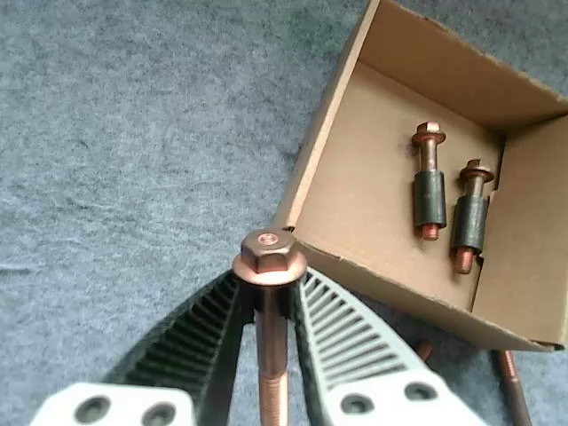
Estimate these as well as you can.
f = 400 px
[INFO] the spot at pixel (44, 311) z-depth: 19.3cm.
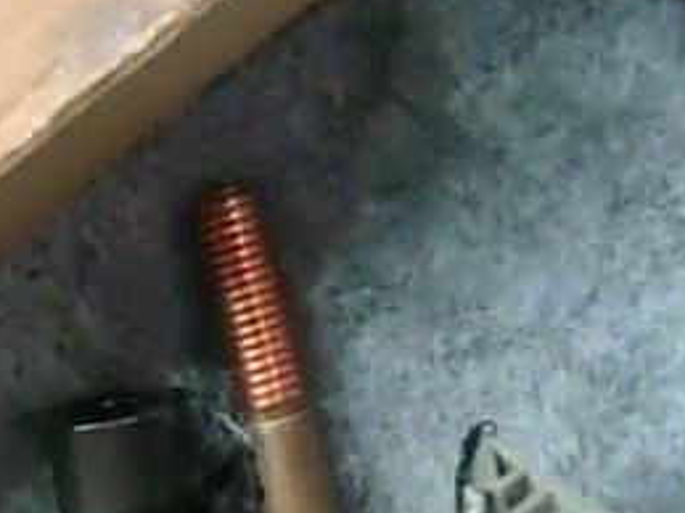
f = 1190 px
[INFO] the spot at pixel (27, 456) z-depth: 15.9cm.
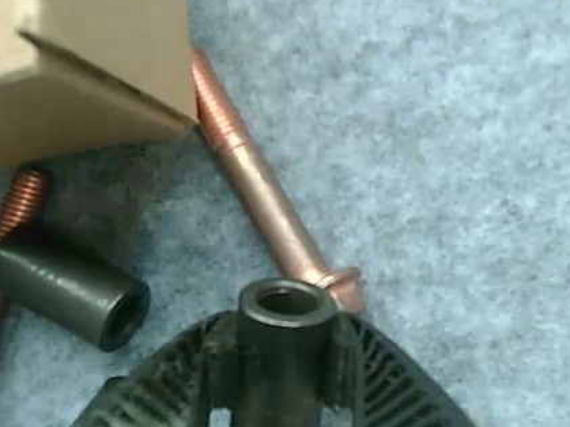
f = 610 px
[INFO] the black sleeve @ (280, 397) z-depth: 11.1cm.
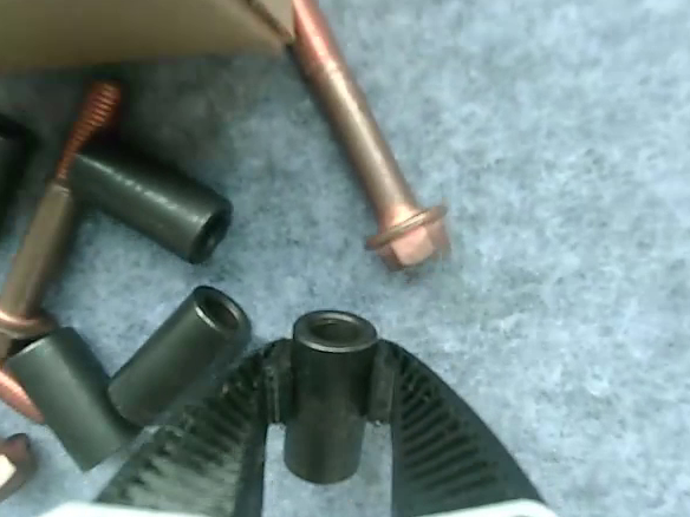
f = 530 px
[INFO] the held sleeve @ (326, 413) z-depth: 11.1cm.
